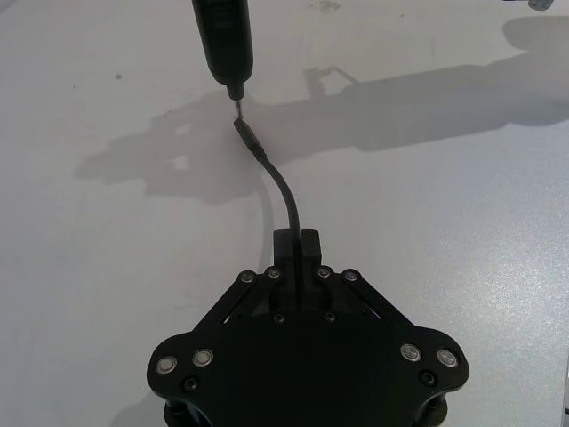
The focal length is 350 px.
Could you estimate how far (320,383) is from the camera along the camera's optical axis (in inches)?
3.57

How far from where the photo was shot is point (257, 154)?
23.6cm

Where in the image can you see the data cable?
(286, 192)

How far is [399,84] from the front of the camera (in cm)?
26.0

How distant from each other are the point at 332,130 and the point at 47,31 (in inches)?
11.93

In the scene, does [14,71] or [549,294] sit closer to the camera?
[549,294]

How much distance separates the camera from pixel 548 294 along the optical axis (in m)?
0.178

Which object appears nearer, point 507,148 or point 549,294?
point 549,294

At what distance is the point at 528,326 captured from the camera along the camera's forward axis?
17.1 centimetres

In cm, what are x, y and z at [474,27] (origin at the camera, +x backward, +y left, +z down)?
(-28.4, -15.5, -15.6)

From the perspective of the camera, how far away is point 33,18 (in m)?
0.349

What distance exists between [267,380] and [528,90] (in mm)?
270

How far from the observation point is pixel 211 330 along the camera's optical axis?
10.9 centimetres

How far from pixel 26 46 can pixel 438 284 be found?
0.404m

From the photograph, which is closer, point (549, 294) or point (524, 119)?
point (549, 294)

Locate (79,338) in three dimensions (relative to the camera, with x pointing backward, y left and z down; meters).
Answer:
(-0.188, 0.111, 0.065)

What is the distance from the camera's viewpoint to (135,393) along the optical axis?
172 millimetres

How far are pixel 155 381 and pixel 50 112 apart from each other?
27.1 cm
